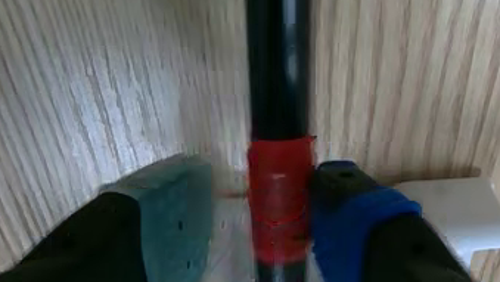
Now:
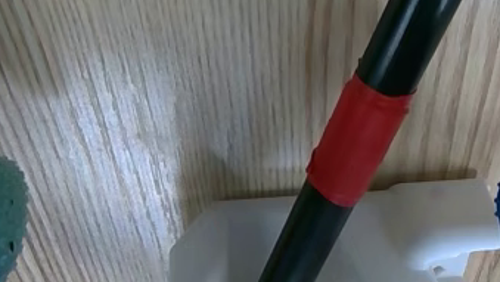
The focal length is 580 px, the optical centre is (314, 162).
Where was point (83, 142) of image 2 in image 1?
[87, 139]
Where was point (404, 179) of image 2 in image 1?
[409, 177]
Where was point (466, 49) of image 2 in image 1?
[472, 46]
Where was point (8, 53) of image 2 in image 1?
[11, 48]
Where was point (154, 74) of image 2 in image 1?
[158, 70]
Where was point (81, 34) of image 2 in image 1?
[85, 29]
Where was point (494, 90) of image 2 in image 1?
out of view
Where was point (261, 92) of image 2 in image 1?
hidden
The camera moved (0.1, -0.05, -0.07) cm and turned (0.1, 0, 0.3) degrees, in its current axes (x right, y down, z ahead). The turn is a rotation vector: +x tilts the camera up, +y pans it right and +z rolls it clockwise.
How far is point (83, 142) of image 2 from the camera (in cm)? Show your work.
Match in image 1: (87, 139)
Lens distortion: small
Corrected for the turn = (87, 139) rotated by (-0.1, 0, -0.3) degrees = (87, 141)
Shift in x = 87 − 83 = 4 px, too small to triangulate
Estimated depth ≈ 13.7 cm
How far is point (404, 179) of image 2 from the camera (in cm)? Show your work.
Match in image 1: (409, 177)
Lens distortion: small
Corrected for the turn = (409, 177) rotated by (-0.1, 0, -0.3) degrees = (409, 178)
Shift in x = 409 − 404 = 5 px, too small to triangulate
Estimated depth ≈ 15.6 cm
